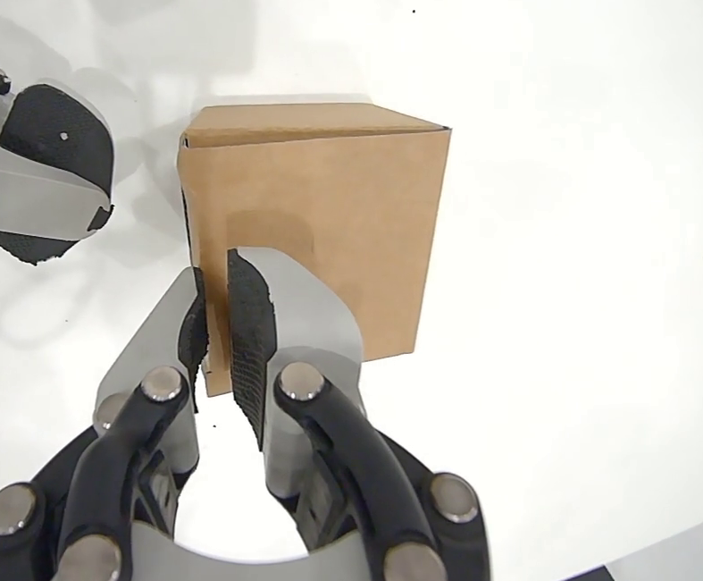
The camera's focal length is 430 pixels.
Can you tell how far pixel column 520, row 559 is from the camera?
41.6 centimeters
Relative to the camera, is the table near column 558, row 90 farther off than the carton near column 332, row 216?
yes
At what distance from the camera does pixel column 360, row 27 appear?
18.5 centimeters
